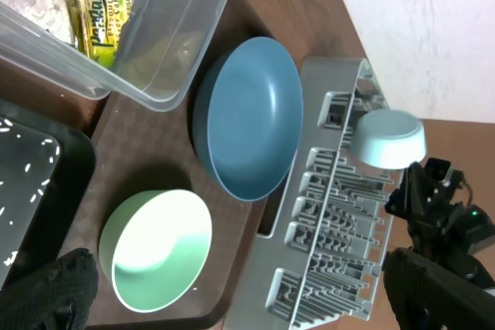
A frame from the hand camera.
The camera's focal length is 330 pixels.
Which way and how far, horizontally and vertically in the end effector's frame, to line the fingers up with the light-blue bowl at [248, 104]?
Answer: right 14 mm / down 66 mm
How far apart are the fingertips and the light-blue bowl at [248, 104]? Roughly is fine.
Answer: 365 mm
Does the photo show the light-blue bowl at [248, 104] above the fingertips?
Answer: yes
